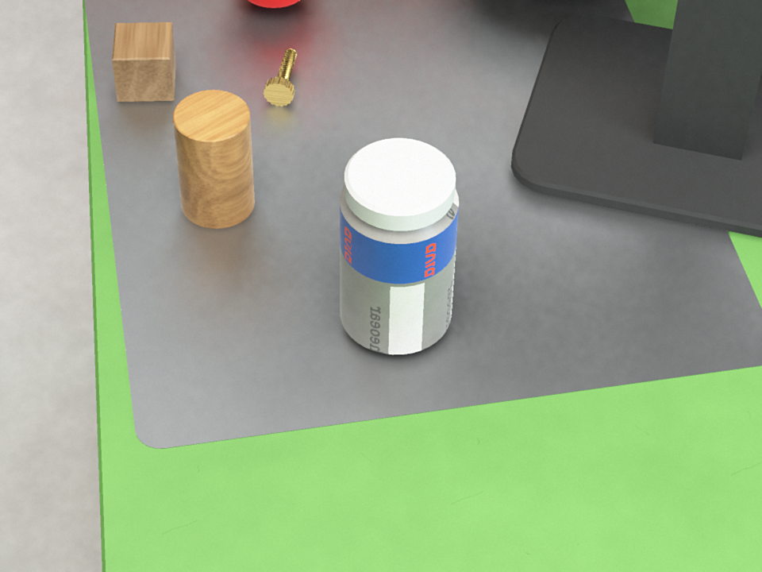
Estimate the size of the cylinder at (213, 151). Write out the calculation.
Physical span ≈ 8.3 cm
Edge pixels: (209, 90), (219, 228)
Span in pixels = √((219 - 209)² + (228 - 90)²) = 138 px
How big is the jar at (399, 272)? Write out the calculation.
Physical span ≈ 12.2 cm
Edge pixels: (399, 138), (399, 353)
Span in pixels = 353 - 138 = 215 px
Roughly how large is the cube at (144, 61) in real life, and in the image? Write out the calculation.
Physical span ≈ 4.9 cm
Edge pixels: (144, 23), (144, 101)
Span in pixels = 101 - 23 = 78 px
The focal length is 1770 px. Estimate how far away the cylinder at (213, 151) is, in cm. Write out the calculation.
Depth = focal length × physical span / span in pixels = 1770 × 8.3 / 138 = 106.5 cm
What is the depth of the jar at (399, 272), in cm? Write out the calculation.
Depth = focal length × physical span / span in pixels = 1770 × 12.2 / 215 = 100.4 cm
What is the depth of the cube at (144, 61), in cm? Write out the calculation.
Depth = focal length × physical span / span in pixels = 1770 × 4.9 / 78 = 111.2 cm
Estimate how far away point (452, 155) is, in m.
1.10
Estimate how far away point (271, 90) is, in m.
1.12
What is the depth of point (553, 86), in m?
1.13
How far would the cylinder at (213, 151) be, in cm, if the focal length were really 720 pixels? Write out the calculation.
Depth = focal length × physical span / span in pixels = 720 × 8.3 / 138 = 43.3 cm
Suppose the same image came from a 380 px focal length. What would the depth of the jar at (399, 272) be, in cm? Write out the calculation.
Depth = focal length × physical span / span in pixels = 380 × 12.2 / 215 = 21.6 cm
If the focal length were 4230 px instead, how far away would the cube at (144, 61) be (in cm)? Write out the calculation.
Depth = focal length × physical span / span in pixels = 4230 × 4.9 / 78 = 265.7 cm
